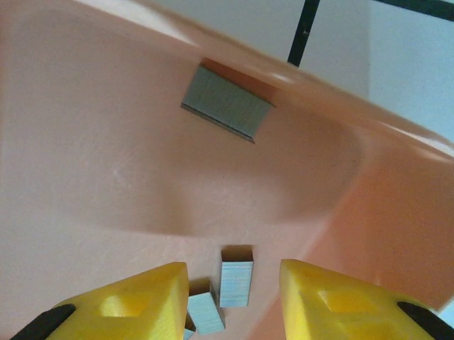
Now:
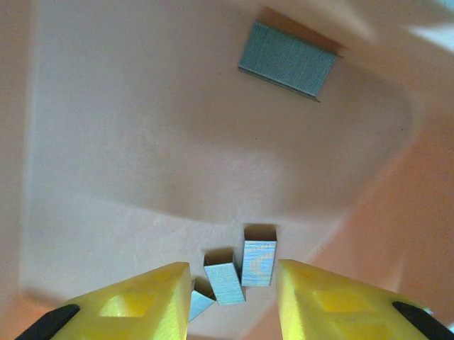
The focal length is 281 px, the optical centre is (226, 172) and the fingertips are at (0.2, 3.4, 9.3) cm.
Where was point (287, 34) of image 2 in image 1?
[225, 80]
